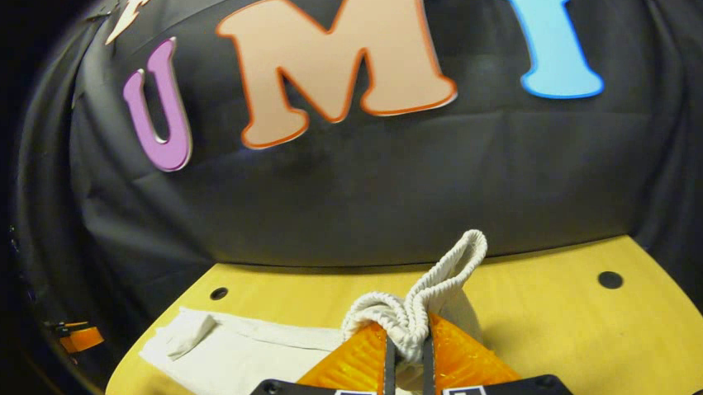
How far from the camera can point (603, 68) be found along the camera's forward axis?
22.7 centimetres

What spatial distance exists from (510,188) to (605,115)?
235mm

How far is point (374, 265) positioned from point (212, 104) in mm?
455

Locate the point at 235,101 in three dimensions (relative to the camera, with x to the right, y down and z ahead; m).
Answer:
(-0.196, -0.176, 0.377)

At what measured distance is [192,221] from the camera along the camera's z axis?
0.54 metres

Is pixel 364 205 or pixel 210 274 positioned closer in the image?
pixel 364 205

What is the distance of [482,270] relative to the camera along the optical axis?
433 mm

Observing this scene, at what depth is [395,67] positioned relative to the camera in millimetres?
320

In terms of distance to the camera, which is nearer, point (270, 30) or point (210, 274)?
point (270, 30)

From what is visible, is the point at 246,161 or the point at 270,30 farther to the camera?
the point at 246,161

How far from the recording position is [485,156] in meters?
0.35

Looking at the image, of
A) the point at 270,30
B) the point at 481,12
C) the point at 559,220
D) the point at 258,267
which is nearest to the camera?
the point at 481,12

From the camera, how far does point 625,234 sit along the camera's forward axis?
34.5 cm

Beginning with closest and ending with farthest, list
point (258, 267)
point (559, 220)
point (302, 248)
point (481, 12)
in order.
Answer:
point (481, 12) → point (559, 220) → point (302, 248) → point (258, 267)

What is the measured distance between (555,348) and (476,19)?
1.782 ft

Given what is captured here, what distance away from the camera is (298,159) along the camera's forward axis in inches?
16.19

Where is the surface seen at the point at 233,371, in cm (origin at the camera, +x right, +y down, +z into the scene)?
(-21.1, 30.5, 30.4)

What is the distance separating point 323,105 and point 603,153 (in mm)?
475

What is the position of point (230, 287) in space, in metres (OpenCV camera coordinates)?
(-0.297, 0.232, 0.549)

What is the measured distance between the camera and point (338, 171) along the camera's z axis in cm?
41.0

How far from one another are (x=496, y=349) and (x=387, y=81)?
44.9 cm

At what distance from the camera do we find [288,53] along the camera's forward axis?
331 mm

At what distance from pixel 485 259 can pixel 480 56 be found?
16.46 inches
